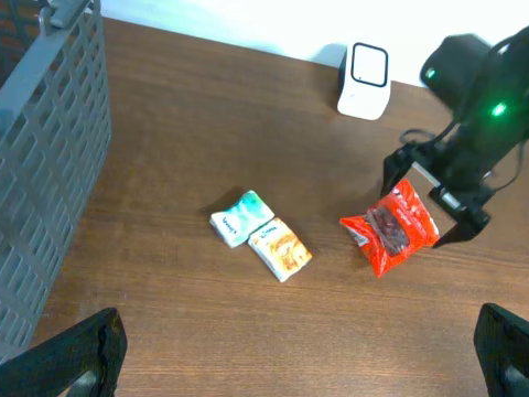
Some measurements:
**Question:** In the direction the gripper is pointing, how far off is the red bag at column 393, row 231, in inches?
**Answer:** About 13.6 in.

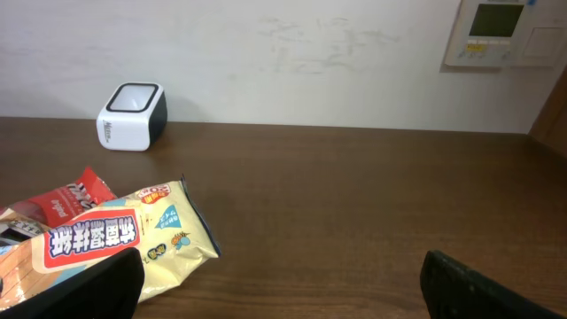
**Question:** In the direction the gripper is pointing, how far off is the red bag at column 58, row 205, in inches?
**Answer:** About 7.6 in.

